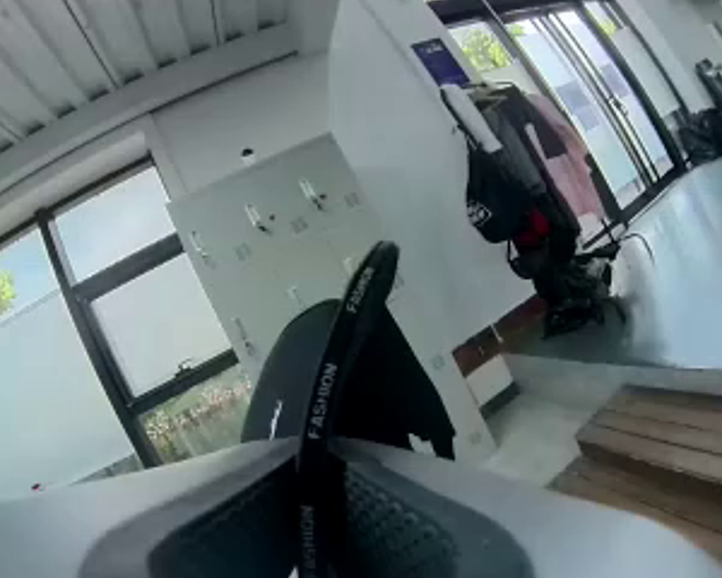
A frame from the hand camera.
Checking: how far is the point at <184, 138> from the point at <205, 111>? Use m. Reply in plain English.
The distance is about 0.23 m.

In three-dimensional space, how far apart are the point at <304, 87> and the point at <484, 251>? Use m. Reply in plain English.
Looks like 1.66 m.

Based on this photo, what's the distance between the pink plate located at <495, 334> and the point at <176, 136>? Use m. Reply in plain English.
I can't find the pink plate in this picture.

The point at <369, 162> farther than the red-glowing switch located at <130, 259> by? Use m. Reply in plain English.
I don't see any red-glowing switch in this image.

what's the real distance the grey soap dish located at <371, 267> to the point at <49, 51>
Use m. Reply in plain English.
No grey soap dish in view, so I can't say.

